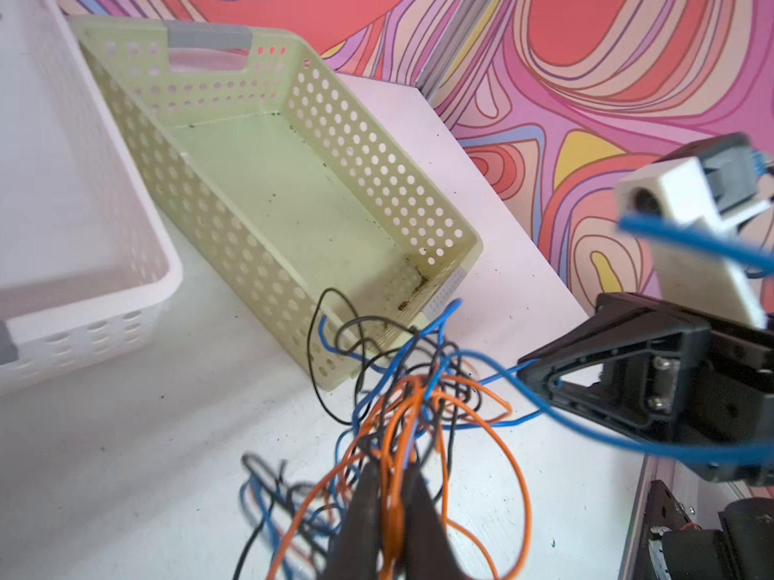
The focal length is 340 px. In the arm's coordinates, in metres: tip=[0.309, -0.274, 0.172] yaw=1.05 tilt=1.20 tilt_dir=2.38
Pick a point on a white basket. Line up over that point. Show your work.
White basket: at (45, 273)
Going straight down, the gripper lands at: (249, 536)
Offset right in the picture: about -0.153 m
Offset up in the picture: about 0.121 m
Picture right, in the arm's axes = (cos(yaw), sin(yaw)) = (cos(1.05), sin(1.05)) = (0.498, 0.867)
Picture up, in the arm's axes = (-sin(yaw), cos(yaw)) = (-0.867, 0.498)
Move = offset right * picture right + offset up * picture up = -0.153 * (0.498, 0.867) + 0.121 * (-0.867, 0.498) = (-0.181, -0.072) m
New position = tip + move = (0.309, -0.274) + (-0.181, -0.072) = (0.128, -0.346) m
Distance to move = sqrt((-0.181)^2 + (-0.072)^2) = 0.195 m
Already lined up (within 0.02 m)? 0.195 >= 0.02, so no
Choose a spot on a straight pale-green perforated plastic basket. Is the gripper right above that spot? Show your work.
Straight pale-green perforated plastic basket: at (292, 190)
Going straight down, the gripper lands at: (249, 536)
Offset right in the picture: about -0.026 m (measured parallel to the ground, though from here the point appears right of the landing spot)
Offset up in the picture: about 0.285 m
Picture right, in the arm's axes = (cos(yaw), sin(yaw)) = (cos(1.05), sin(1.05)) = (0.498, 0.867)
Picture up, in the arm's axes = (-sin(yaw), cos(yaw)) = (-0.867, 0.498)
Move = offset right * picture right + offset up * picture up = -0.026 * (0.498, 0.867) + 0.285 * (-0.867, 0.498) = (-0.260, 0.119) m
New position = tip + move = (0.309, -0.274) + (-0.260, 0.119) = (0.049, -0.155) m
Distance to move = sqrt((-0.260)^2 + 0.119^2) = 0.286 m
Lined up (within 0.02 m)? 0.286 >= 0.02, so no
